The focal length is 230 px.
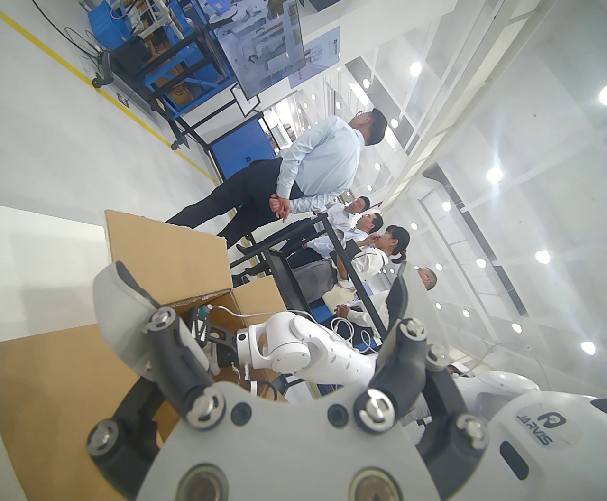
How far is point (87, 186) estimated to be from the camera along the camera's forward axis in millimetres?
1201

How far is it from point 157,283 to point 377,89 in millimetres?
6290

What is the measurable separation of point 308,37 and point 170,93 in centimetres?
181.9

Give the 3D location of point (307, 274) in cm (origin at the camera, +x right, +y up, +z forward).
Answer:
(11.5, -13.4, 153.5)

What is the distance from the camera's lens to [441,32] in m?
3.499

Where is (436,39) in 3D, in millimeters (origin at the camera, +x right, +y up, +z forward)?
(2563, 3755, 3633)

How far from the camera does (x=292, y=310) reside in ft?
3.595

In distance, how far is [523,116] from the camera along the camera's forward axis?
3489mm

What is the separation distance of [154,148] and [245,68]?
1243 millimetres

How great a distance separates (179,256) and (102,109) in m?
2.073

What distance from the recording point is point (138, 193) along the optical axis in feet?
5.260

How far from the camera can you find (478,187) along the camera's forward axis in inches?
180.85

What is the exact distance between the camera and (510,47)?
3.181m

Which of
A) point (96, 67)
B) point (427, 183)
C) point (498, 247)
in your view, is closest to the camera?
point (96, 67)

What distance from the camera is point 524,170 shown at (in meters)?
3.775

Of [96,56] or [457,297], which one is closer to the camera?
[96,56]

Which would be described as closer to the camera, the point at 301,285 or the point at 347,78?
the point at 301,285

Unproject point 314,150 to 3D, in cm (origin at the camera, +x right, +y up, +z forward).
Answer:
(14.2, 61.2, 132.4)

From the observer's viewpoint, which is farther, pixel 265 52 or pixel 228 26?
pixel 265 52

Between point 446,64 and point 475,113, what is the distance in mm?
1178

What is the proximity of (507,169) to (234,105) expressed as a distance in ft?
16.353

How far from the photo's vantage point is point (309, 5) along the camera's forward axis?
8.641ft

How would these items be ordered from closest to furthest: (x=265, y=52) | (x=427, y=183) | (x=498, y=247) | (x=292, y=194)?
(x=292, y=194) → (x=265, y=52) → (x=498, y=247) → (x=427, y=183)
